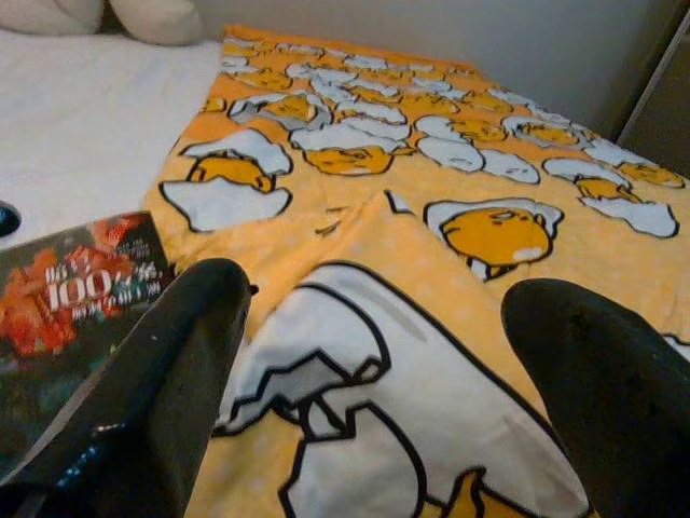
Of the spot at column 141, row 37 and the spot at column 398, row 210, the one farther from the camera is the spot at column 141, row 37.
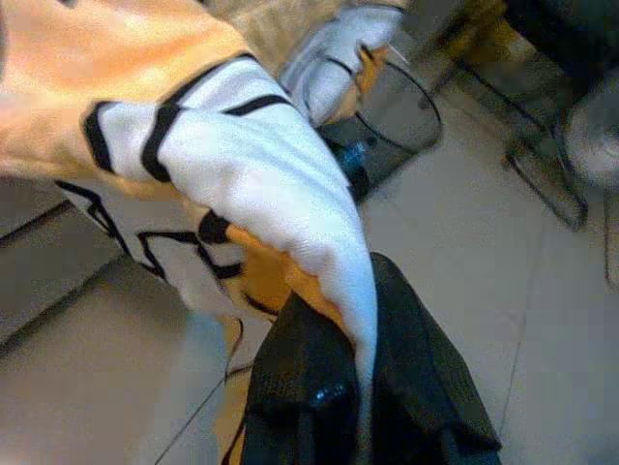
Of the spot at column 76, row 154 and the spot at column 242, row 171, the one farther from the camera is the spot at column 76, row 154.
